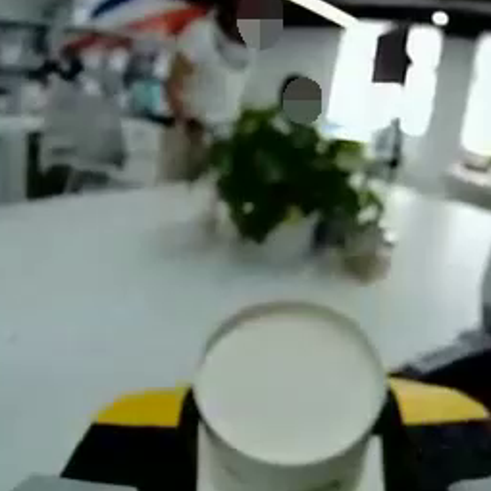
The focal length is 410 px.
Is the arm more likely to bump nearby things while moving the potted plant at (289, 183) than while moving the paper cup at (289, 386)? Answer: yes
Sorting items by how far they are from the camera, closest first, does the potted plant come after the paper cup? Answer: yes
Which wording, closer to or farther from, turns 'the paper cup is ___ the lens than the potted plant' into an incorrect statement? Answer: farther from
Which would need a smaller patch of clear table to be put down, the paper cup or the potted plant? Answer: the paper cup
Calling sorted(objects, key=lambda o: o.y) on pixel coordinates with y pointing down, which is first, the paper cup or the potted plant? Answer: the potted plant
